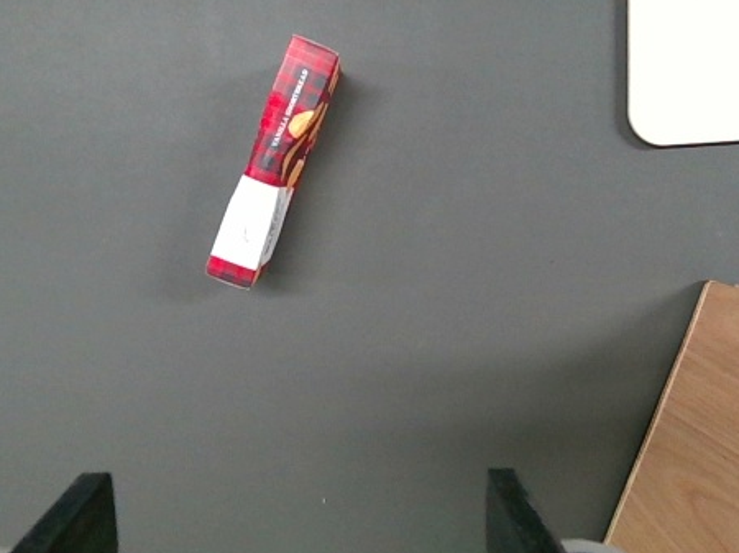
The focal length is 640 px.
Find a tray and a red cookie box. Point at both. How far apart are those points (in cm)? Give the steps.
Tray: at (734, 64), depth ≈ 60.9 cm
Red cookie box: at (275, 158), depth ≈ 51.9 cm
Difference in the image plane ≈ 44.6 cm
Depth difference = 60.9 - 51.9 = 9.0 cm
Straight-line distance = √(difference in the image plane² + depth difference²) = √(44.6² + 9.0²) = 45.5 cm
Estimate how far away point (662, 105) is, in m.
0.614
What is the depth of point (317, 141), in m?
0.622
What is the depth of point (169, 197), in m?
0.630
